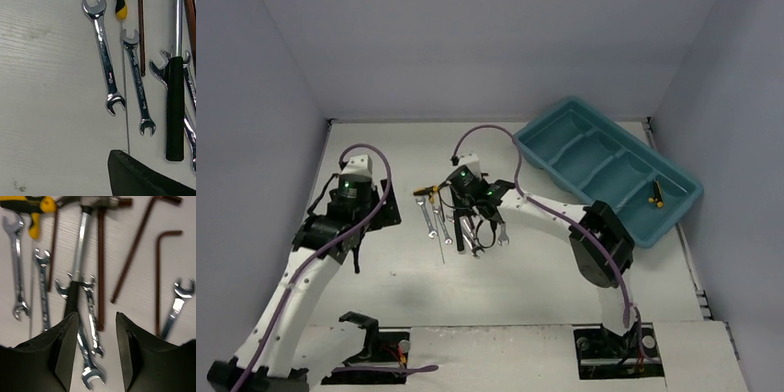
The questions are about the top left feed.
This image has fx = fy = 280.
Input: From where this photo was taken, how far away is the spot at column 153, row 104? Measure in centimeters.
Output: The camera is 37 centimeters from the spot at column 153, row 104.
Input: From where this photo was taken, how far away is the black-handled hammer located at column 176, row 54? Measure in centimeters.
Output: The camera is 37 centimeters from the black-handled hammer located at column 176, row 54.
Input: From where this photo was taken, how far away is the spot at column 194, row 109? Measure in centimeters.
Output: The camera is 38 centimeters from the spot at column 194, row 109.
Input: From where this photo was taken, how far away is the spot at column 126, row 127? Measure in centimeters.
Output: The camera is 36 centimeters from the spot at column 126, row 127.
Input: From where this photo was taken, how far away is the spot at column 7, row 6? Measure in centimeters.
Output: The camera is 33 centimeters from the spot at column 7, row 6.
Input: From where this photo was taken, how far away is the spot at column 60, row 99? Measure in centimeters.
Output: The camera is 34 centimeters from the spot at column 60, row 99.
